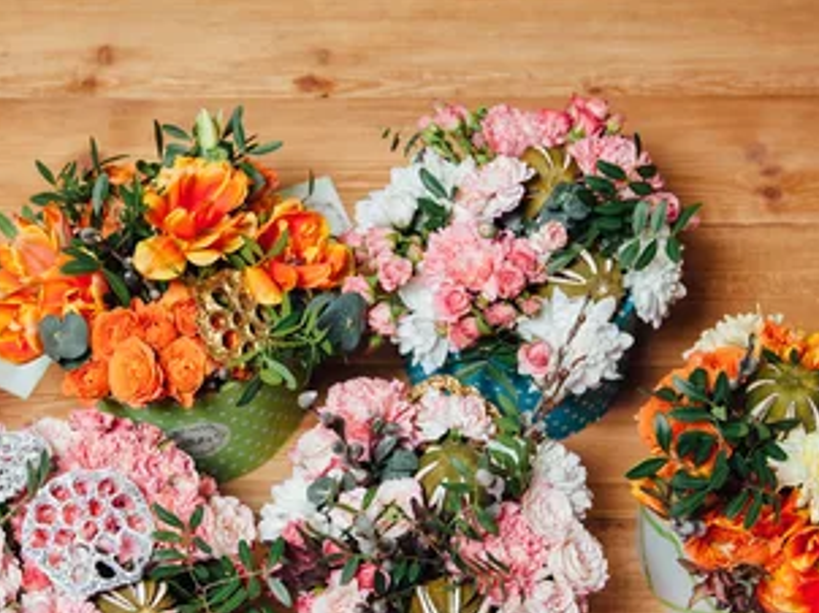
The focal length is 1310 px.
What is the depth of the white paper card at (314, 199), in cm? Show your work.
Opposite edges: (293, 184), (350, 228)
Physical span: about 7.7 cm
Apparent span = sqrt((350 - 293)^2 + (228 - 184)^2) = 72 px
Depth = focal length * physical span / apparent span = 1310 * 7.7 / 72 = 140.1 cm
